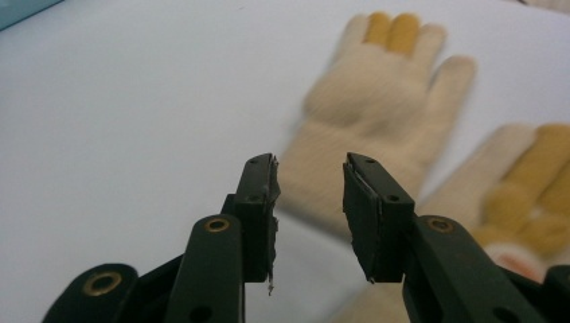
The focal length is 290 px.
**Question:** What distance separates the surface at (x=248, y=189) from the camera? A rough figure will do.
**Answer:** ~3 inches

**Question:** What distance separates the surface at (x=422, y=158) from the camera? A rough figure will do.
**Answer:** ~7 inches

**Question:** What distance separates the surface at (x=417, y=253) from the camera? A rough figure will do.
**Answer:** ~3 inches

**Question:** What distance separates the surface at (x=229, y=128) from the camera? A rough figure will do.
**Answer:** ~8 inches

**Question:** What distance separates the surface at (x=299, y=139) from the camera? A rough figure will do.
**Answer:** ~7 inches

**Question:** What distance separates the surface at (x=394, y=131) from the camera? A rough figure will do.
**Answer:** ~7 inches

